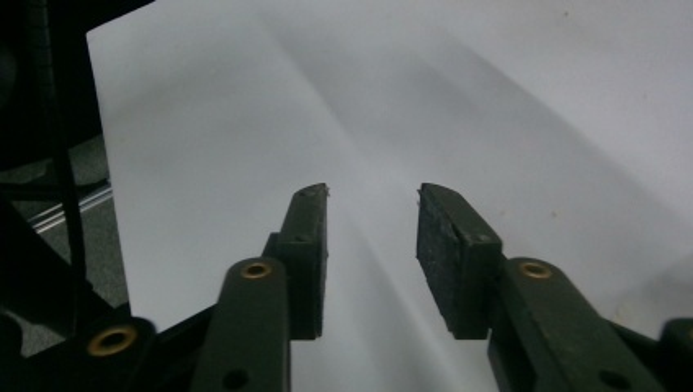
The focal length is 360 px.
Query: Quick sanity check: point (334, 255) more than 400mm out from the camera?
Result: no
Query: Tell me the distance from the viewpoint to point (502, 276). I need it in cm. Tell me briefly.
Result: The camera is separated from point (502, 276) by 7.1cm.
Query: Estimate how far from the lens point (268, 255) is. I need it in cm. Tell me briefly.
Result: Along the camera's viewing axis, point (268, 255) is 7.6cm out.
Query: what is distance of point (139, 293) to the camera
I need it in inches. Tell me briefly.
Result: Point (139, 293) sits 6.6in from the camera.
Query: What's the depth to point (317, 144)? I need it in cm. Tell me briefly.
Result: Along the camera's viewing axis, point (317, 144) is 19.9cm out.
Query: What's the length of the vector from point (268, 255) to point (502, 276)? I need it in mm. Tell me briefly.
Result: The direct distance between point (268, 255) and point (502, 276) works out to 48mm.
